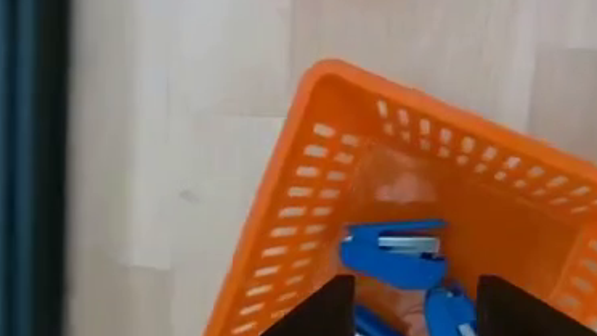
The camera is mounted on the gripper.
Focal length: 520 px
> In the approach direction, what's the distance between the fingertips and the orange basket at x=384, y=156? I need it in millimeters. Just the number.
96
